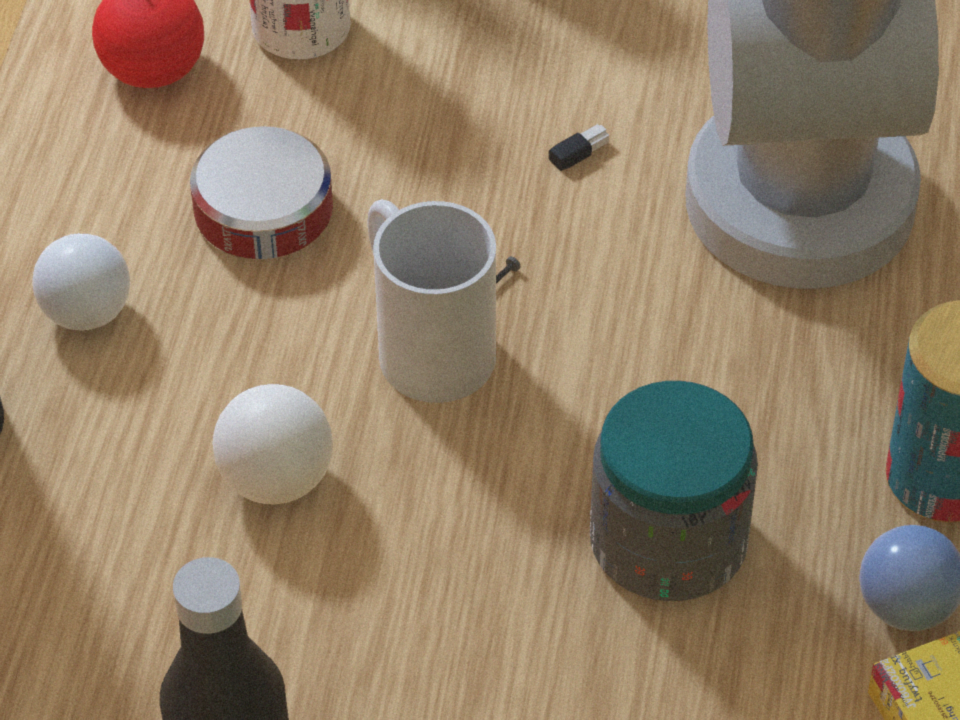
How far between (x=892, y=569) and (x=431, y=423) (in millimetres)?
287

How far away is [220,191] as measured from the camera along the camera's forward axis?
1.656 m

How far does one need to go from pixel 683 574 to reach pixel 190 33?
1.615 feet

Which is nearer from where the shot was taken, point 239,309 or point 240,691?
point 240,691

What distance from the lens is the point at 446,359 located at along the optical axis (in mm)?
1569

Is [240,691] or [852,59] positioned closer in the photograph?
[240,691]

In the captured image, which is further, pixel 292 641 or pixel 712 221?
pixel 712 221

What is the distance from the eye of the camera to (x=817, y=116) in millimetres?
1554

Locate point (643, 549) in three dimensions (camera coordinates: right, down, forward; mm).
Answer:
(87, 101, 1473)

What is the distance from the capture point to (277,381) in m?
1.609

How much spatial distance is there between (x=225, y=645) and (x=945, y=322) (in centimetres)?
45.1

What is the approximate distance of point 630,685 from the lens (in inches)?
58.23

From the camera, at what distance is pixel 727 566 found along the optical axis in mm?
1499

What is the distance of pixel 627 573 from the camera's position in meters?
1.498

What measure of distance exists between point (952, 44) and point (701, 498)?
47.6 cm

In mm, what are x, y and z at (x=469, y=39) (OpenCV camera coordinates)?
(-7, -207, 1784)

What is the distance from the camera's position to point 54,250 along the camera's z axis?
63.09 inches
